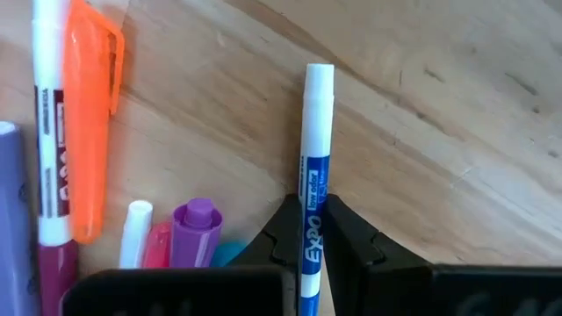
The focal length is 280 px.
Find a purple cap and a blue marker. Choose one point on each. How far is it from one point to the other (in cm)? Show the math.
Purple cap: at (197, 230), depth ≈ 9.8 cm
Blue marker: at (313, 190), depth ≈ 9.2 cm
Offset across the image ≈ 4.2 cm
Depth offset = 9.8 − 9.2 = 0.6 cm
Straight-line distance = √(offset across the image² + depth offset²) = √(4.2² + 0.6²) = 4.2 cm
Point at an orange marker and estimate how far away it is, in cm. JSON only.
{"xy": [88, 123], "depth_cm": 9.0}
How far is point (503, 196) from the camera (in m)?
0.104
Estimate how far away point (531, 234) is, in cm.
10.9
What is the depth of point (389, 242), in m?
0.068
